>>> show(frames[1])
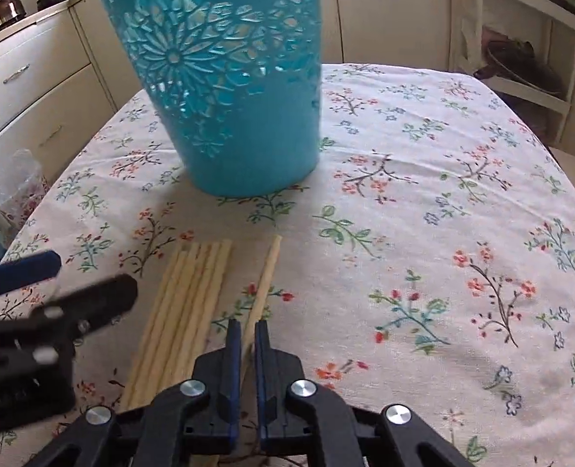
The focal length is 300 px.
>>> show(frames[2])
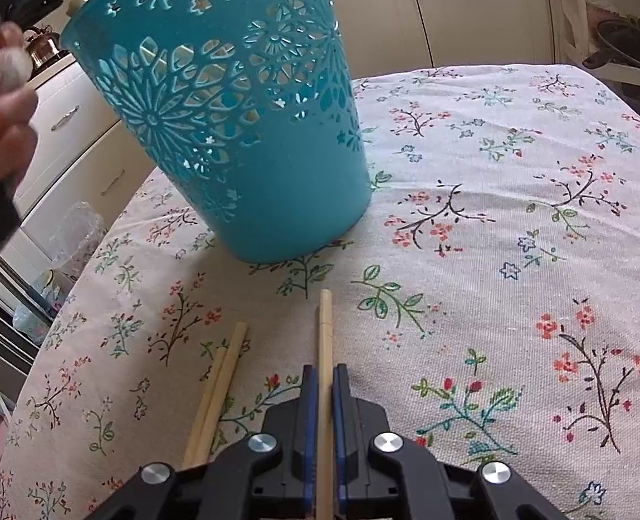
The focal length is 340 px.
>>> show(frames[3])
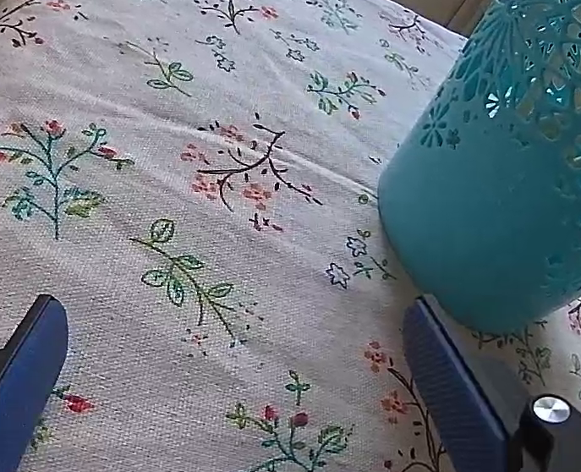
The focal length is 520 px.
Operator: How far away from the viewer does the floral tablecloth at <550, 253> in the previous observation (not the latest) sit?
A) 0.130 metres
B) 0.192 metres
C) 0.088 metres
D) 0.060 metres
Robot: A
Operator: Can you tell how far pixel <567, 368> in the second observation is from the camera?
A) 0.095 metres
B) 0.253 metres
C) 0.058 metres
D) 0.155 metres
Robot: A
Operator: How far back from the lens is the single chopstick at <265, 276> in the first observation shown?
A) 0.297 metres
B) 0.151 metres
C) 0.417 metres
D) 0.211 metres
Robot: B
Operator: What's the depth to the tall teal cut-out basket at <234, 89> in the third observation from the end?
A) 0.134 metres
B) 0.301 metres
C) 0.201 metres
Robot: A
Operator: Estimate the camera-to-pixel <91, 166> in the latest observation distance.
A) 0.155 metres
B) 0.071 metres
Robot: A
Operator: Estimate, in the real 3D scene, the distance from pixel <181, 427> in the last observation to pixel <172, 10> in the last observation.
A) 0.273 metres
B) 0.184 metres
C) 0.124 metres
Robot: B
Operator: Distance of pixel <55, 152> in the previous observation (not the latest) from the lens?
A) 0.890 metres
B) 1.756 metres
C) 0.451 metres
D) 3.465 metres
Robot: A
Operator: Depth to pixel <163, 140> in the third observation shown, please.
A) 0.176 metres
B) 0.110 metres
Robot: A
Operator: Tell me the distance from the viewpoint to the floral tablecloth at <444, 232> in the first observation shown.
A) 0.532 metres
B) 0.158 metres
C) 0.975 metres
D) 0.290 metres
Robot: B
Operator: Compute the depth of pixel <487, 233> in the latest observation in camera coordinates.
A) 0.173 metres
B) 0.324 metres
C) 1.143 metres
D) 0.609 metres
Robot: A
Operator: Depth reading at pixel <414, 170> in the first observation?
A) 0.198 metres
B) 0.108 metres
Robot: A
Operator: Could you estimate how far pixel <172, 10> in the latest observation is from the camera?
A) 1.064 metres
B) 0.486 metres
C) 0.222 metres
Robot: C
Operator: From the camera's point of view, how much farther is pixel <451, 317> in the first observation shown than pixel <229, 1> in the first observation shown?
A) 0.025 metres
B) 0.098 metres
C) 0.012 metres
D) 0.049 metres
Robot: A
